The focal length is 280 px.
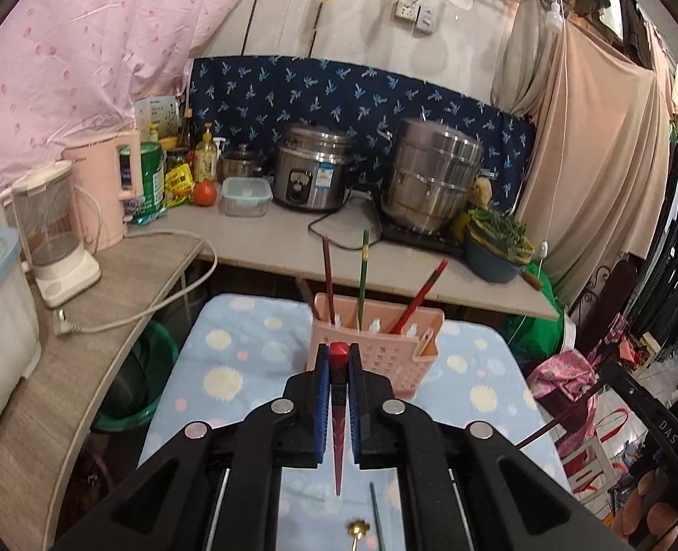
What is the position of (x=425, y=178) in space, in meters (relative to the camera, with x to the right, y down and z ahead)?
(0.233, -0.263, 0.708)

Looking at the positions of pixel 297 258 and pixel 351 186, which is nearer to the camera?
pixel 297 258

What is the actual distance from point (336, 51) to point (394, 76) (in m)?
0.278

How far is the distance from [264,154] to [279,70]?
35.8cm

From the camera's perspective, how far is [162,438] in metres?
0.279

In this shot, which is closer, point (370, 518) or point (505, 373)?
point (370, 518)

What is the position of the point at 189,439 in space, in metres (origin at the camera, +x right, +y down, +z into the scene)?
(-0.037, 0.041, 0.054)

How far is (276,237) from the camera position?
0.710 m

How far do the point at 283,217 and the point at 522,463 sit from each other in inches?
32.55

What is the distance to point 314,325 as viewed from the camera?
1.117ft

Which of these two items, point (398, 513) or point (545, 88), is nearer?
point (398, 513)

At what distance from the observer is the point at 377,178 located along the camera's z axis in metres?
1.117

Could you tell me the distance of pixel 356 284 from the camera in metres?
0.627

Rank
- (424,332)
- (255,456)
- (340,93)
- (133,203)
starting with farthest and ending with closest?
(340,93) → (133,203) → (424,332) → (255,456)

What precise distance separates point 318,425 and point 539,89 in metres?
1.371

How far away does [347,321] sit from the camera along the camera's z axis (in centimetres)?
40.3

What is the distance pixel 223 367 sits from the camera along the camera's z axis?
40.9 cm

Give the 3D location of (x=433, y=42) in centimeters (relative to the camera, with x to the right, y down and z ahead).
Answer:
(39.5, -97.4, 83.1)

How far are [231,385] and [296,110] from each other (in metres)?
0.961

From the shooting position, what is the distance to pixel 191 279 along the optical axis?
2.332 ft

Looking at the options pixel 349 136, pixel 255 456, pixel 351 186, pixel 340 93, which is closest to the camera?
pixel 255 456

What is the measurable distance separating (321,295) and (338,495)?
0.892 ft

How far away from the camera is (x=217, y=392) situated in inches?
14.48
